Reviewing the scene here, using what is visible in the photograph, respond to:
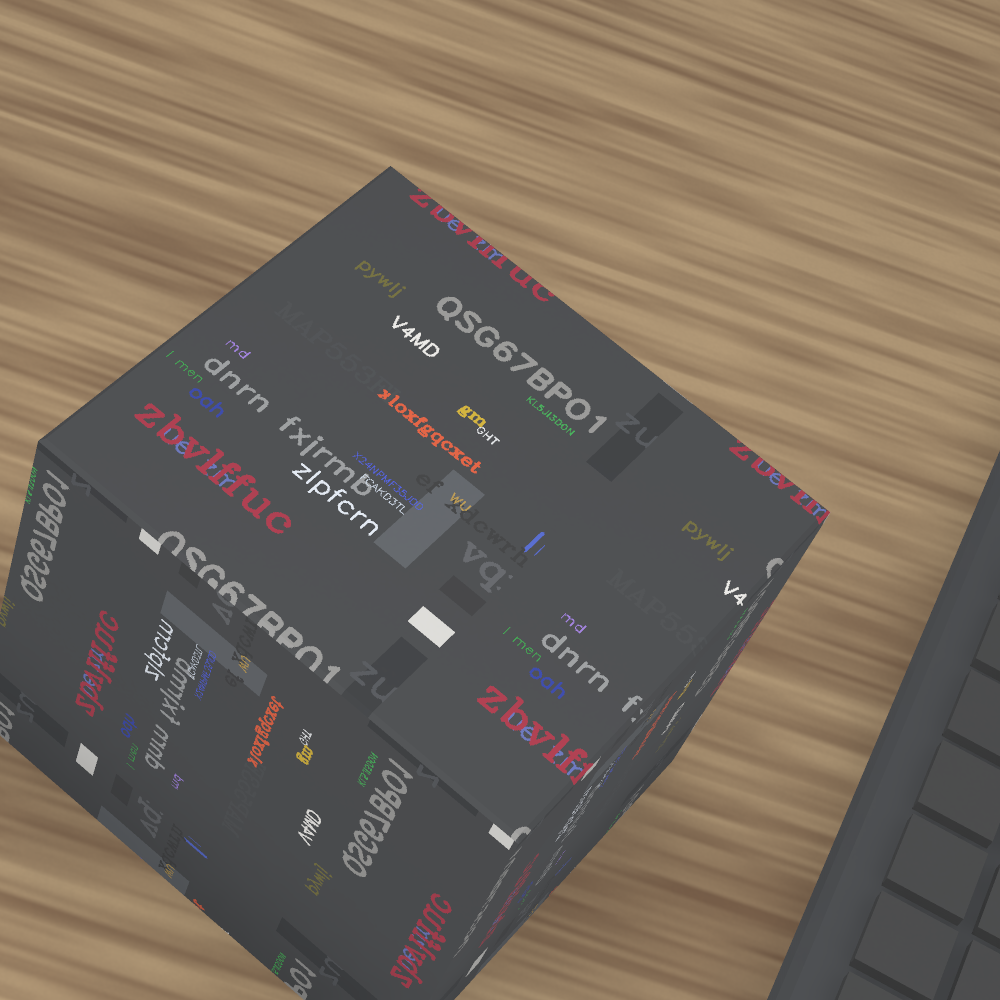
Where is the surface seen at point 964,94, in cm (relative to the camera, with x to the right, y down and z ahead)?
(11.3, -9.8, 66.6)

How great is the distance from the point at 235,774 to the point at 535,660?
0.188 ft

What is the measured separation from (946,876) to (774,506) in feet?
0.31

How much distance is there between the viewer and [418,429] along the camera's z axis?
1.478ft

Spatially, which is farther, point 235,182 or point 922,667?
point 235,182

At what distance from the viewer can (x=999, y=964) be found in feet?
1.66

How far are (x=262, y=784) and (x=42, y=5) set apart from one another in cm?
22.7

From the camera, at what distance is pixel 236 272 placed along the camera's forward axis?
57.4 centimetres

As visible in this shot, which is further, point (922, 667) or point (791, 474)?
point (791, 474)

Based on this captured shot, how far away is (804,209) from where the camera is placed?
2.064 ft

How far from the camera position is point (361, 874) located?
0.45 metres

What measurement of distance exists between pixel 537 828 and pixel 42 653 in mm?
101

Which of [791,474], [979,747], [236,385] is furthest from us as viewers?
[791,474]

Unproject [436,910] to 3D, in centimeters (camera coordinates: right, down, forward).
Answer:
(-1.0, 6.5, 43.8)

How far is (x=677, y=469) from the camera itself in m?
0.46

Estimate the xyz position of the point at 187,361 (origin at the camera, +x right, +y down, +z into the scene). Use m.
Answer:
(-0.051, -0.022, 0.446)

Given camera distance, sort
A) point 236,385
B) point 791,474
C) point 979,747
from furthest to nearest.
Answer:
point 791,474 > point 979,747 > point 236,385

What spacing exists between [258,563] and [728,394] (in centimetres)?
18.8

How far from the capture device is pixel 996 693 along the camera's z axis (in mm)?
542

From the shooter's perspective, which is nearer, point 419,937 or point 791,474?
point 419,937

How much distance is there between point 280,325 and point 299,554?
0.149 feet

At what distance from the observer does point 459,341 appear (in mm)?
463

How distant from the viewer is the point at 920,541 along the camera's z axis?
58.2cm
